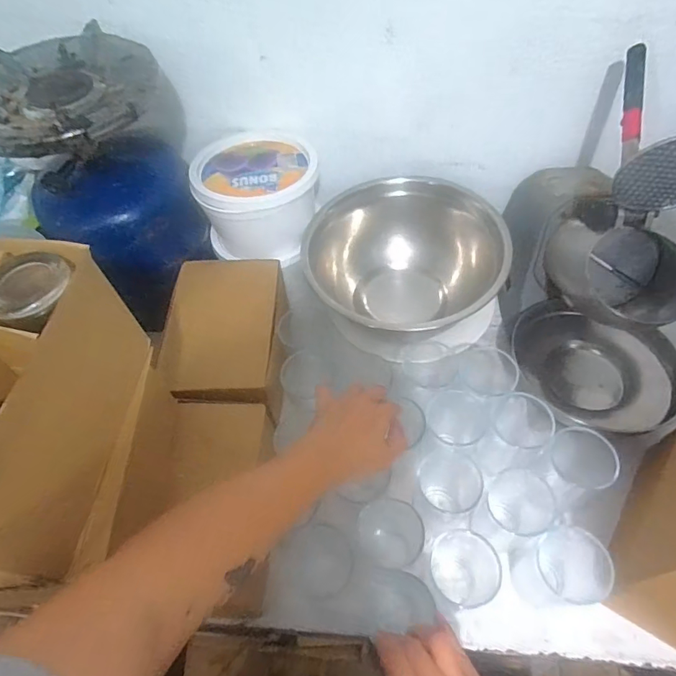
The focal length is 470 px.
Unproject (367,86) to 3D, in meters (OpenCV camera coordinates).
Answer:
(0.039, -0.333, 0.628)

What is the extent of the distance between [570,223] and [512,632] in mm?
467

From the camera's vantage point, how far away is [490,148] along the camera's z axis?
2.321 feet

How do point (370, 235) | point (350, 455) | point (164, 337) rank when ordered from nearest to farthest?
1. point (350, 455)
2. point (164, 337)
3. point (370, 235)

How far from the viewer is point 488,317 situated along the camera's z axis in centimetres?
69.7

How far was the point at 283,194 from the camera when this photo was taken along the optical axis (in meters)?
0.614

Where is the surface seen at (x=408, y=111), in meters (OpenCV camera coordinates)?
(0.098, -0.315, 0.657)

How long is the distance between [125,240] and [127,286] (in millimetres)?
58

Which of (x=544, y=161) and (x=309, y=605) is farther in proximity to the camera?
(x=544, y=161)

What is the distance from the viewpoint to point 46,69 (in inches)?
22.27

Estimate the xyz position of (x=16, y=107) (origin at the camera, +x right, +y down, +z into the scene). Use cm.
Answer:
(-34.9, -25.0, 51.3)

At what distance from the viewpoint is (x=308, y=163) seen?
64.8 centimetres

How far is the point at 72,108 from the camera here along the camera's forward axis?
50.2 cm

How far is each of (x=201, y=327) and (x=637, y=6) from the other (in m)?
0.646

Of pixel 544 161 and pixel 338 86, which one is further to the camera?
pixel 544 161

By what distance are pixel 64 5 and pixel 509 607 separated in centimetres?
87.2

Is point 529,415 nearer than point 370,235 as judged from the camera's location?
Yes

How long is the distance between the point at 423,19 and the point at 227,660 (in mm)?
1020

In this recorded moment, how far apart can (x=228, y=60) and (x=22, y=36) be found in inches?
10.39

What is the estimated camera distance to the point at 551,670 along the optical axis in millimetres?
601

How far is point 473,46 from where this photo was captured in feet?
1.963

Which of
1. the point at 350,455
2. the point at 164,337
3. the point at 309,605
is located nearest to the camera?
the point at 350,455

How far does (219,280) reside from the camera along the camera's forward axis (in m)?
0.666
